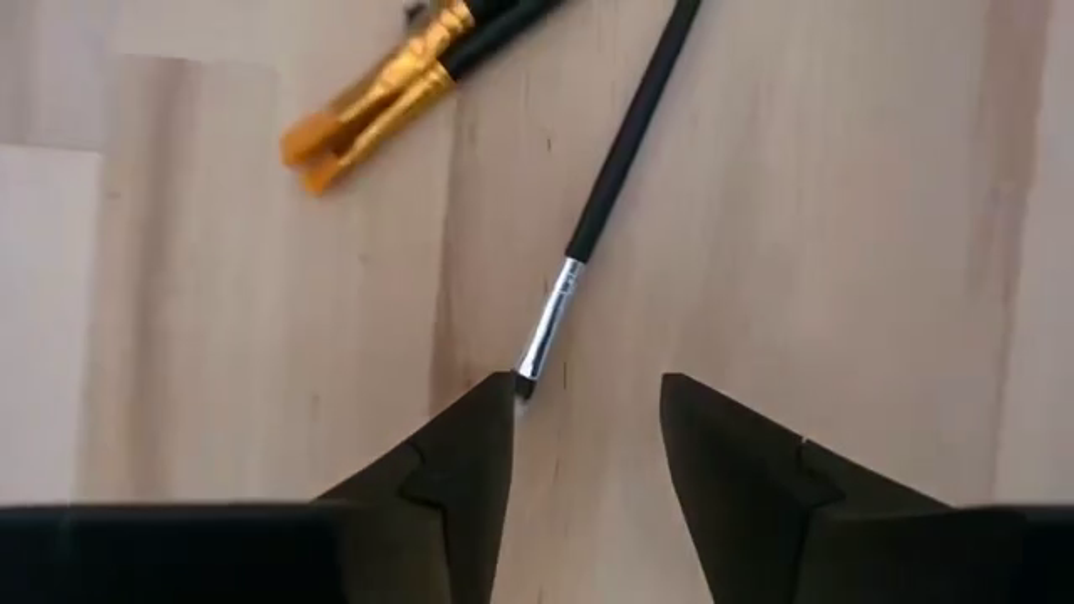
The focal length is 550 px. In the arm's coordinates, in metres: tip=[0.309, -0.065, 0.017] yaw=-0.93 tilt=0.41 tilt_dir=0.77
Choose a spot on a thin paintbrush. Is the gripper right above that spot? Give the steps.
Thin paintbrush: at (673, 39)
Spot straight below the gripper: (587, 388)
Error right in the picture: about 0.022 m
Error up in the picture: about 0.087 m
Picture right, in the arm's axes = (cos(yaw), sin(yaw)) = (cos(-0.93), sin(-0.93)) = (0.598, -0.802)
Picture up, in the arm's axes = (-sin(yaw), cos(yaw)) = (0.802, 0.598)
Move = error right * picture right + error up * picture up = 0.022 * (0.598, -0.802) + 0.087 * (0.802, 0.598) = (0.083, 0.034) m
New position = tip + move = (0.309, -0.065) + (0.083, 0.034) = (0.392, -0.031) m
Distance to move = sqrt(0.083^2 + 0.034^2) = 0.090 m
Lined up (within 0.02 m)? 0.090 >= 0.02, so no
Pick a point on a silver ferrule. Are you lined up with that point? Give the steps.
Silver ferrule: at (539, 349)
Spot straight below the gripper: (587, 388)
Error right in the picture: about -0.013 m
Error up in the picture: about 0.010 m
Picture right, in the arm's axes = (cos(yaw), sin(yaw)) = (cos(-0.93), sin(-0.93)) = (0.598, -0.802)
Picture up, in the arm's axes = (-sin(yaw), cos(yaw)) = (0.802, 0.598)
Move = error right * picture right + error up * picture up = -0.013 * (0.598, -0.802) + 0.010 * (0.802, 0.598) = (0.000, 0.016) m
New position = tip + move = (0.309, -0.065) + (0.000, 0.016) = (0.309, -0.049) m
Distance to move = sqrt(0.000^2 + 0.016^2) = 0.016 m
Lined up (within 0.02 m)? 0.016 < 0.02, so yes
